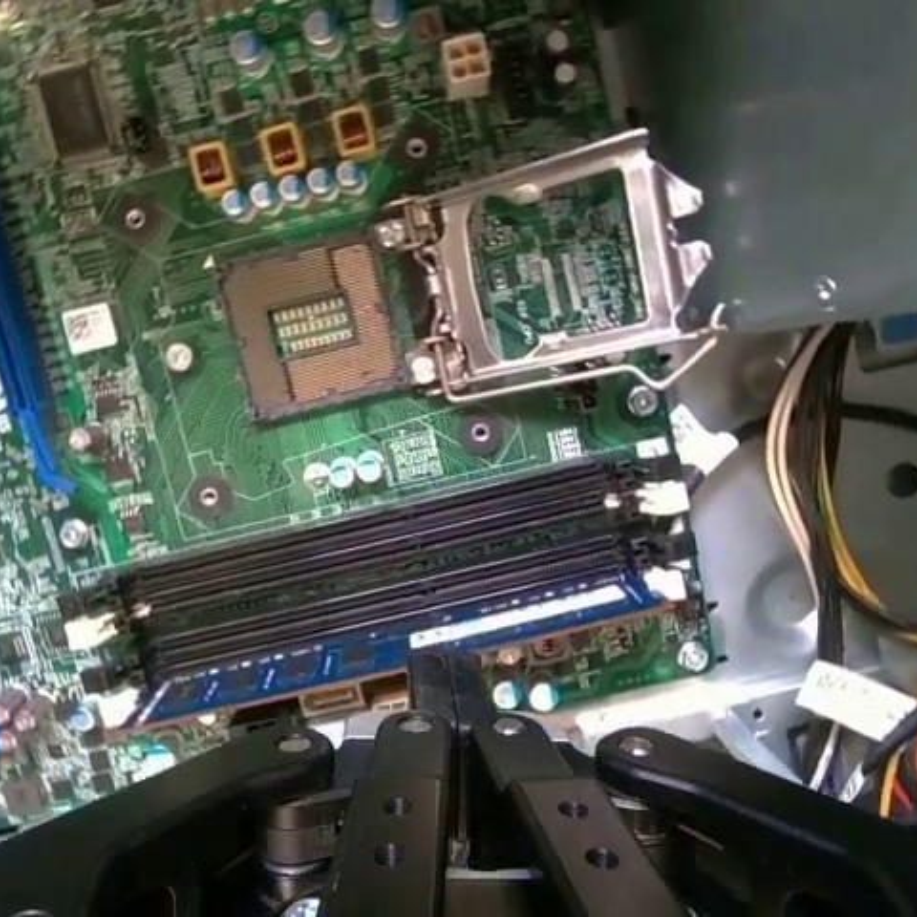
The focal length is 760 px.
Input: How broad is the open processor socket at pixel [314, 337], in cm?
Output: around 3.9 centimetres
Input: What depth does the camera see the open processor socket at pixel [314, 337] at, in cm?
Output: around 19.8 centimetres
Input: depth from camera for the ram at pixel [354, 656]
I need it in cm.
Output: around 19.1 centimetres
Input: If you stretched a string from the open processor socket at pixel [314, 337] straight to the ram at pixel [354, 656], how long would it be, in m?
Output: around 0.083 metres
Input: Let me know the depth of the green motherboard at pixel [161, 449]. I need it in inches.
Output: around 8.0 inches
